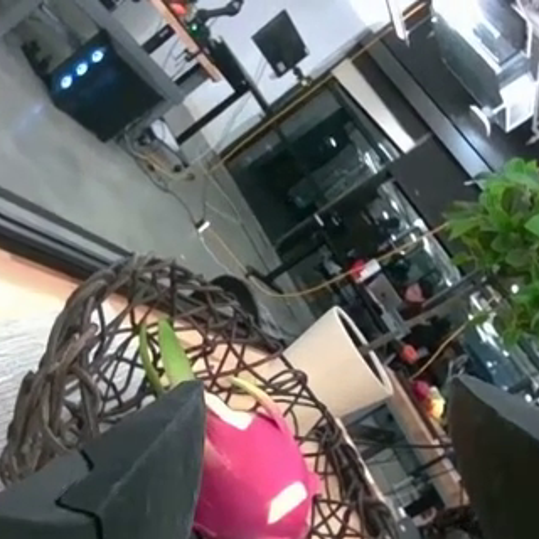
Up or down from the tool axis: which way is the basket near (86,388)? Down
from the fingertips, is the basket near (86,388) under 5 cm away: Nope
